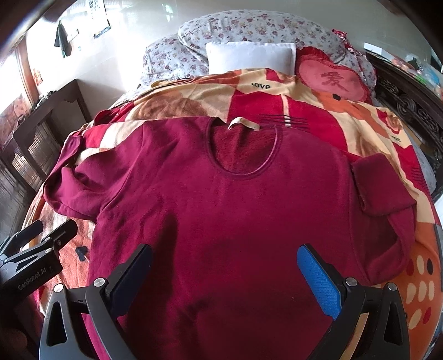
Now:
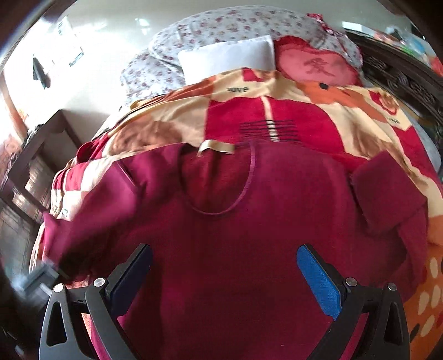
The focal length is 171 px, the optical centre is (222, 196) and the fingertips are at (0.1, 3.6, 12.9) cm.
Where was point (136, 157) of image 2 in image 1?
[168, 121]
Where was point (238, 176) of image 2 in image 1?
[262, 148]
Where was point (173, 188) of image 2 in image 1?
[202, 150]
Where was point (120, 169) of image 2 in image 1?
[149, 130]
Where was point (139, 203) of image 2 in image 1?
[163, 160]
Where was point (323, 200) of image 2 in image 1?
[329, 178]
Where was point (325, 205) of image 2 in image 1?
[331, 182]
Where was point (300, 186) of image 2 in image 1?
[311, 164]
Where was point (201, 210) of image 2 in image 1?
[228, 170]
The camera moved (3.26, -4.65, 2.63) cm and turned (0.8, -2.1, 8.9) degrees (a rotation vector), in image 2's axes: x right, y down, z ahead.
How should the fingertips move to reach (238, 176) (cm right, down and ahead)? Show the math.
Match in image 1: (262, 148)
Lens distortion: too large to triangulate
Depth ≈ 18.6 cm
Right of the camera = (x - centre x) * depth / focal length = (238 - 222) * 18.6 / 171 = 1.7 cm
Down from the camera = (y - centre y) * depth / focal length = (176 - 196) * 18.6 / 171 = -2.2 cm
From the fingertips = (right, down, depth) - fingertips = (1.7, -2.2, 18.6) - (0.1, 3.6, 12.9) = (1.6, -5.8, 5.7) cm
Between the fingers? no
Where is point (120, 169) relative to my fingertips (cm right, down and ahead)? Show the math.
Match in image 1: (149, 130)
Lens distortion: too large to triangulate
Depth ≈ 22.3 cm
Right of the camera ≈ -15.5 cm
Down from the camera ≈ -4.1 cm
From the fingertips = (right, down, depth) - fingertips = (-15.5, -4.1, 22.3) - (0.1, 3.6, 12.9) = (-15.6, -7.7, 9.4) cm
Between the fingers? no
